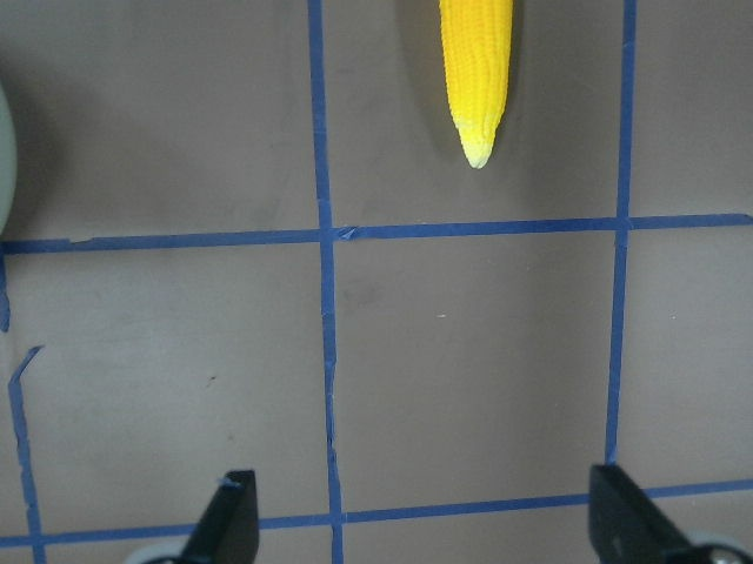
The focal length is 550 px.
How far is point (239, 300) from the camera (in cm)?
42.3
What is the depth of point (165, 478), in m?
0.444
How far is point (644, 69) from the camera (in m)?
0.418
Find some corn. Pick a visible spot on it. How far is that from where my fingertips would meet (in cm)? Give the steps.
Where the fingertips would meet: at (419, 478), depth ≈ 16.0 cm
Corn: at (477, 26), depth ≈ 36.4 cm
Ahead = object depth − fingertip depth = 36.4 − 16.0 = 20.4 cm
Right of the fingertips ≈ 5.4 cm
Down from the fingertips ≈ -22.8 cm
Straight-line distance = √(ahead² + right² + down²) = √(20.4² + 5.4² + (-22.8)²) = 31.1 cm
